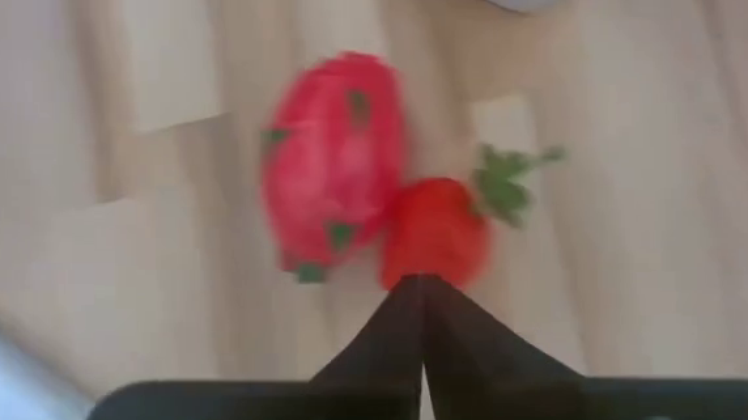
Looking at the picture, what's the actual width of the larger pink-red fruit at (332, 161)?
42 mm
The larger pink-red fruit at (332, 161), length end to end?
64 mm
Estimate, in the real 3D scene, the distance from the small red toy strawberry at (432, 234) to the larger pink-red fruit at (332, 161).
37 mm
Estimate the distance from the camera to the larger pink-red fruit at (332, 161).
124 mm
